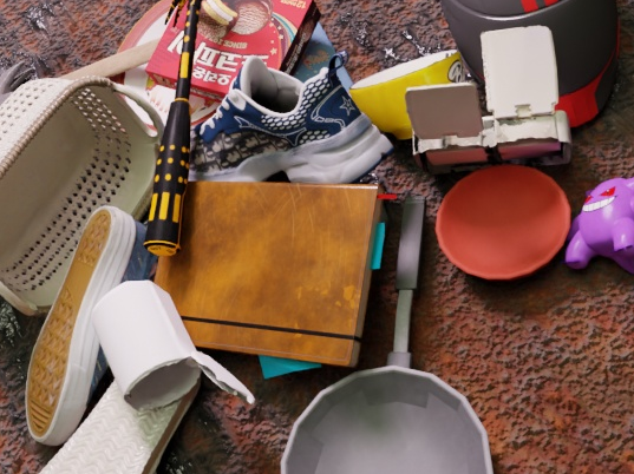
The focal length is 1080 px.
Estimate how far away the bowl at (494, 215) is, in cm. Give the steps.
Edge pixels: (436, 220), (571, 220)
Real size parallel to the image plane ≈ 12.5 cm
Apparent size = 571 - 436 = 135 px
Depth = focal length * real size / apparent size = 1080 * 12.5 / 135 = 100.0 cm
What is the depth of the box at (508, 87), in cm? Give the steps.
Edge pixels: (407, 113), (567, 114)
Real size parallel to the image plane ≈ 14.7 cm
Apparent size = sqrt((567 - 407)^2 + (114 - 113)^2) = 160 px
Depth = focal length * real size / apparent size = 1080 * 14.7 / 160 = 99.2 cm
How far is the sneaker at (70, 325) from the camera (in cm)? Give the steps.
Edge pixels: (132, 216), (36, 440)
Real size parallel to the image plane ≈ 24.1 cm
Apparent size = sqrt((132 - 36)^2 + (440 - 216)^2) = 244 px
Depth = focal length * real size / apparent size = 1080 * 24.1 / 244 = 106.7 cm
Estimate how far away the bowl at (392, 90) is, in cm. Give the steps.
Edge pixels: (378, 128), (456, 50)
Real size parallel to the image plane ≈ 11.2 cm
Apparent size = sqrt((456 - 378)^2 + (128 - 50)^2) = 110 px
Depth = focal length * real size / apparent size = 1080 * 11.2 / 110 = 110.0 cm
